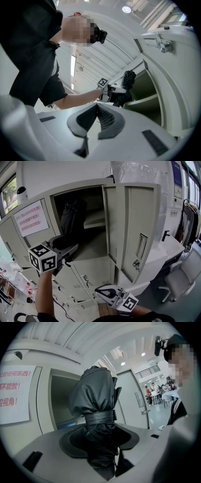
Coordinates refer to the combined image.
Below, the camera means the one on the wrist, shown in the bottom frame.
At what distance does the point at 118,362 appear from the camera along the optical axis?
3964mm

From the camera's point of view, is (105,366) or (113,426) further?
(105,366)

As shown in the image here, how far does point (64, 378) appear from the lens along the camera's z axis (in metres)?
0.161

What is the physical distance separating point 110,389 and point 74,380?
0.627 ft

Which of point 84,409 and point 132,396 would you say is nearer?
point 84,409

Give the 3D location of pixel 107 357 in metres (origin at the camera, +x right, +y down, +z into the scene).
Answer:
(0.655, -3.687, 3.105)

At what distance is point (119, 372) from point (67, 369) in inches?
10.88

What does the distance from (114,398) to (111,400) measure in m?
0.011

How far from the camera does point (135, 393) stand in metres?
0.241

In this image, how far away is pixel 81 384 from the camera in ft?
0.341

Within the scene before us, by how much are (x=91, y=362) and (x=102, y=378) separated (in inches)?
47.77

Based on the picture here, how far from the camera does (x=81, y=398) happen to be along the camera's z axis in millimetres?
102

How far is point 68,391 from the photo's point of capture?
0.264m

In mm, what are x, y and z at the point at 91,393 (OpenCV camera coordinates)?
(-20, -16, 102)

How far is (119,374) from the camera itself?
0.262m

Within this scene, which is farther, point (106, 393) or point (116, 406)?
point (116, 406)

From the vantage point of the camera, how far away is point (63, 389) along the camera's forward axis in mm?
220
